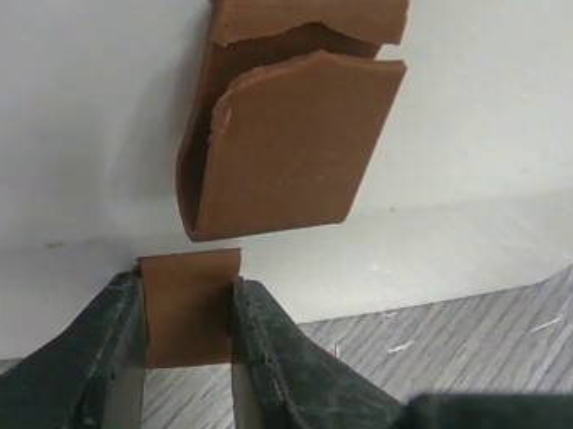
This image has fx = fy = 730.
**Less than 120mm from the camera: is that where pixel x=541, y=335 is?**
Nope.

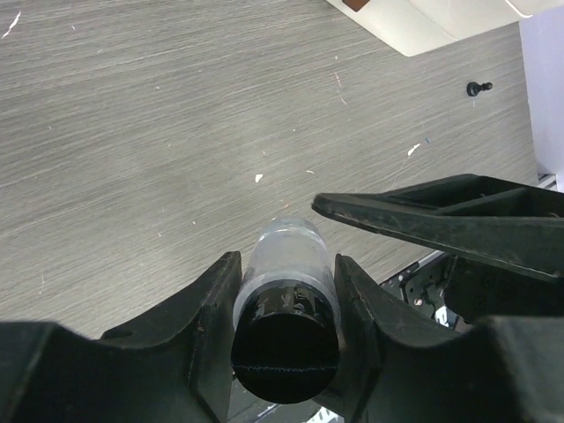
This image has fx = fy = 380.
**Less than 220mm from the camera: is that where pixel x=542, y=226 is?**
Yep.

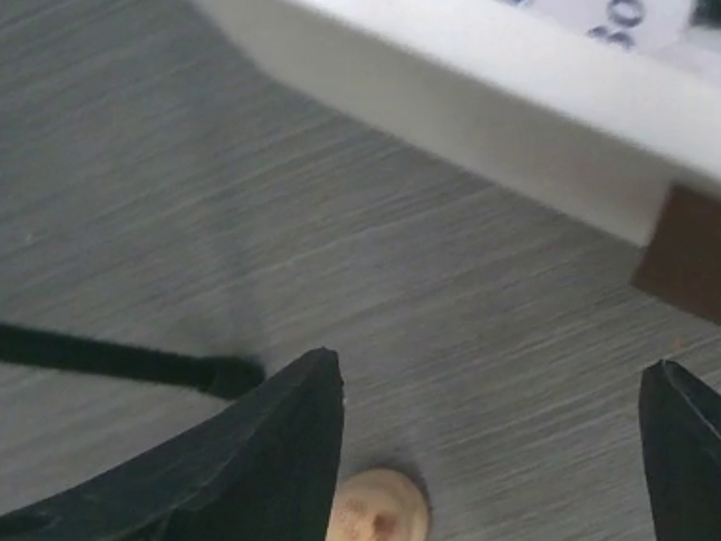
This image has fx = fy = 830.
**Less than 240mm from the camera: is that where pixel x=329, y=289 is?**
Nope.

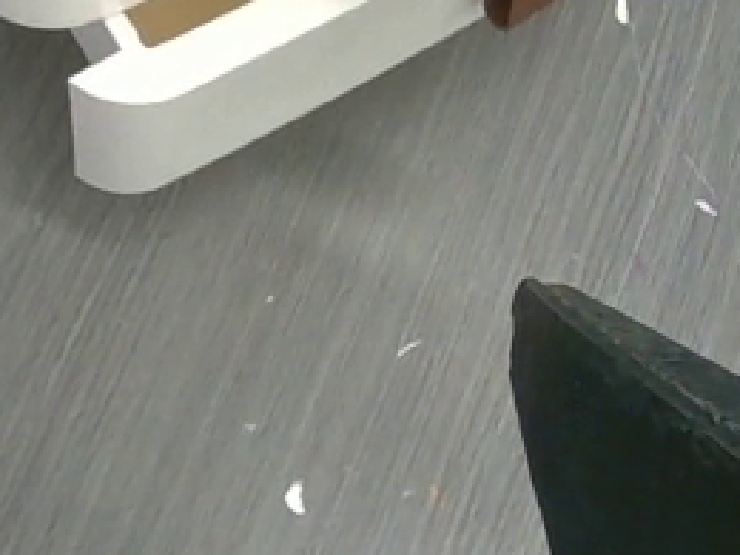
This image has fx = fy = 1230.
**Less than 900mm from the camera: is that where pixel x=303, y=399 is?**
Yep.

